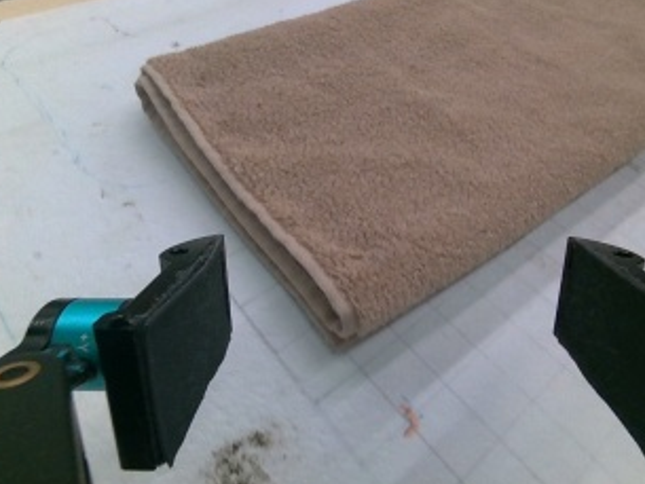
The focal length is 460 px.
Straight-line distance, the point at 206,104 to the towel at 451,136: 117 mm.
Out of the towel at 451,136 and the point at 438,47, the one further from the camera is the point at 438,47.
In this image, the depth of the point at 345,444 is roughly 146 mm.
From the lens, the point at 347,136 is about 212 mm away.
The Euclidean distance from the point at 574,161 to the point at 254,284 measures 148 mm.
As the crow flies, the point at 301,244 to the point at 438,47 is 166 mm.
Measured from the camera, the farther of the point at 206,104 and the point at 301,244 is the point at 206,104.
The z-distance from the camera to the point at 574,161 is 196 mm.
